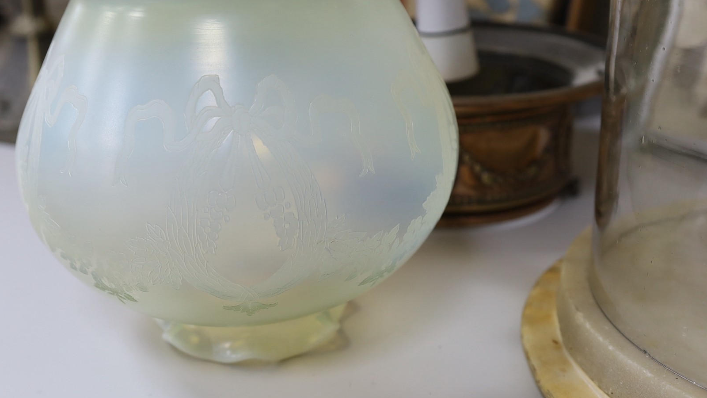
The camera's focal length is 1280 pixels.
[request] How long is the ruffled glass foot in actual size (inches)?
[reply] I make the ruffled glass foot about 2.9 inches.
[request] The embossed copper bowl or the opalescent glass vase: which one is farther away from the camera?
[reply] The embossed copper bowl sits farther back.
